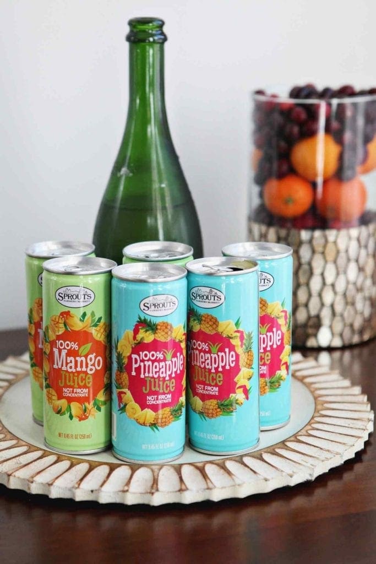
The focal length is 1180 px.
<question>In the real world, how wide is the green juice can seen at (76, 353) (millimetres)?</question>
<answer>About 46 mm</answer>
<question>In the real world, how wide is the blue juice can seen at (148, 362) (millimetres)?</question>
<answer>About 49 mm</answer>
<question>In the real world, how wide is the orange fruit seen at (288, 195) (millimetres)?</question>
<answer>About 46 mm</answer>
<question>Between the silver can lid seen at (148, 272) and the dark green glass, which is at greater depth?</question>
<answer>The dark green glass</answer>
